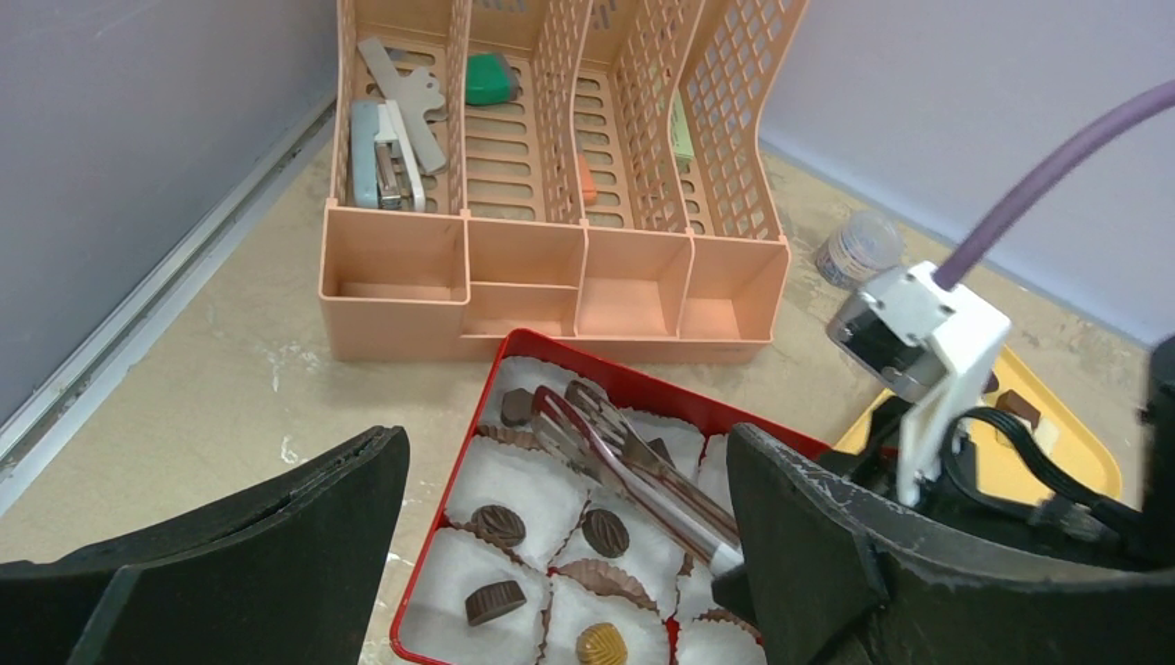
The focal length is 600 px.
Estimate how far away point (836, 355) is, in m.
0.537
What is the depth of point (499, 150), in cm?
52.2
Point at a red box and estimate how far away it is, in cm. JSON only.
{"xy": [638, 391], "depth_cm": 41.7}
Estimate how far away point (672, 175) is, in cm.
45.9
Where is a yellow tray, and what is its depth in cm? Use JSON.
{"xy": [1078, 456], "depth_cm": 56.9}
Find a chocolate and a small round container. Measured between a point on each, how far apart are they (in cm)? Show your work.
Chocolate: pixel (495, 599), depth: about 35.1 cm
Small round container: pixel (858, 252), depth: about 54.6 cm
Gap in the image plane: about 38.1 cm
Depth gap = 54.6 - 35.1 = 19.5 cm
Distance = sqrt(gap in the image plane^2 + depth gap^2) = sqrt(38.1^2 + 19.5^2) = 42.8 cm
